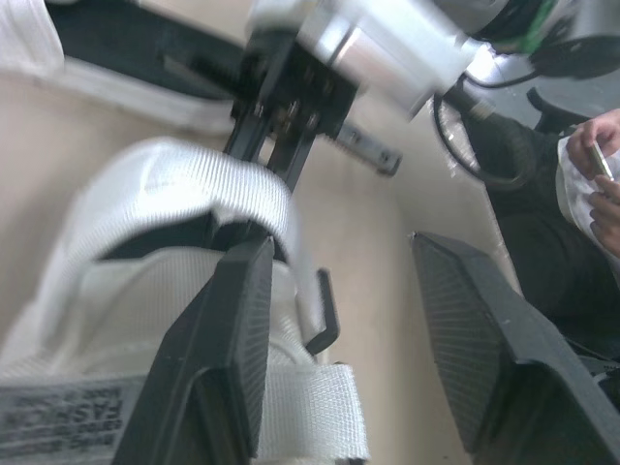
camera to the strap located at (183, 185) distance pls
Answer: Maybe 10.7cm.
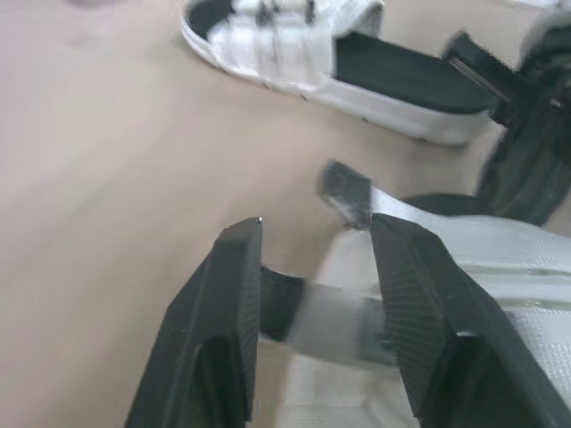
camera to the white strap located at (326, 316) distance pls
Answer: Maybe 9.1cm.
